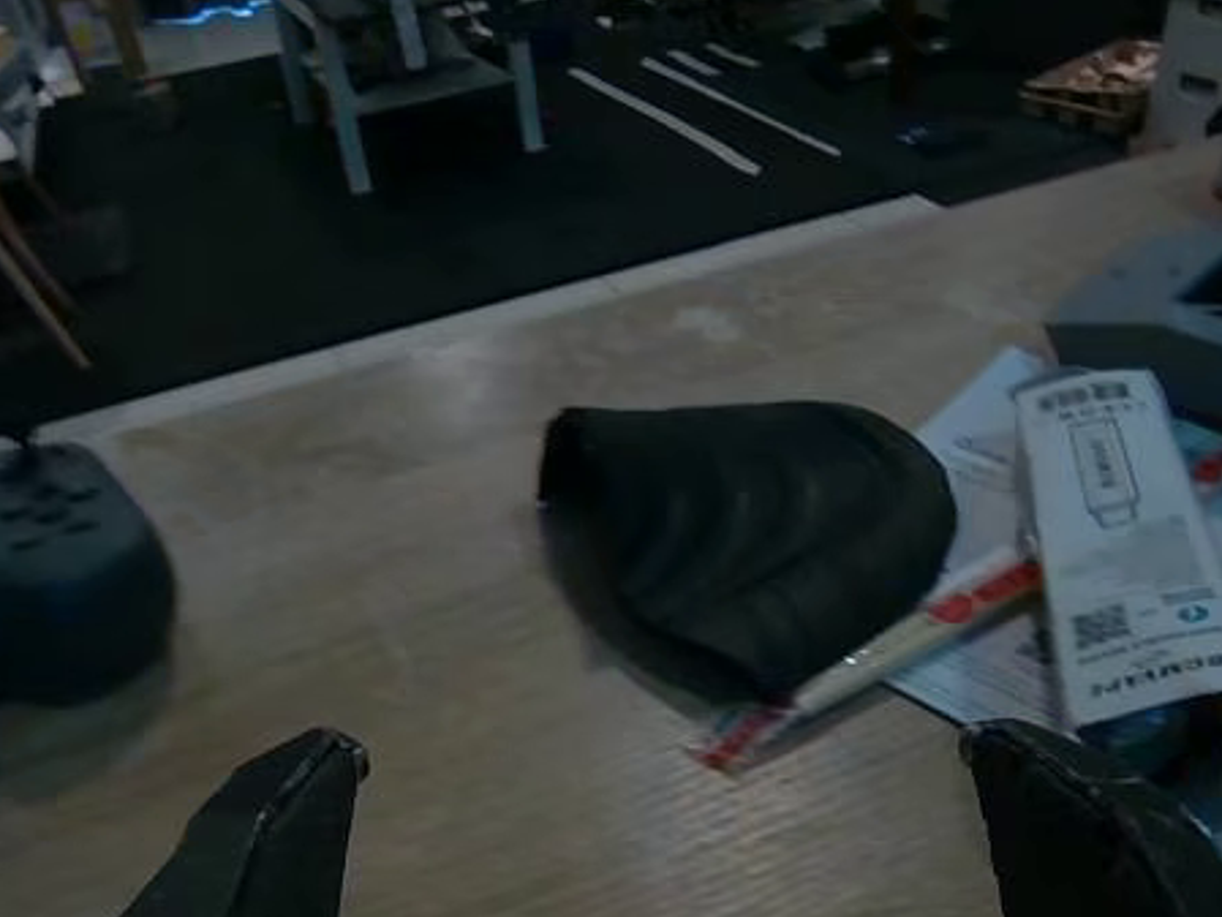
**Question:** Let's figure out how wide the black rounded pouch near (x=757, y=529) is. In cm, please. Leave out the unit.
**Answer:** 9.9

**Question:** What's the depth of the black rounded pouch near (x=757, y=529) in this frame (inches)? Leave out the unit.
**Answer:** 10.7

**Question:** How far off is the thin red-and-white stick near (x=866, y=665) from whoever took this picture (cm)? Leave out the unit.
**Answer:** 24.3

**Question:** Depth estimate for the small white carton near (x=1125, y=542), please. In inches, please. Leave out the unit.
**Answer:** 8.7

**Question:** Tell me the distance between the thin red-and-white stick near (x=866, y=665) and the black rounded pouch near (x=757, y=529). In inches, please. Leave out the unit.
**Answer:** 1.9

